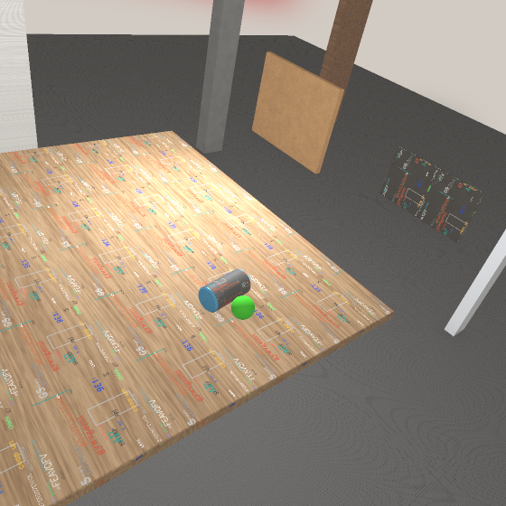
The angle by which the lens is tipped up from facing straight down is 53°.
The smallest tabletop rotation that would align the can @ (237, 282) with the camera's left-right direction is 47°.
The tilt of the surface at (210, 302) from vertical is 1°.
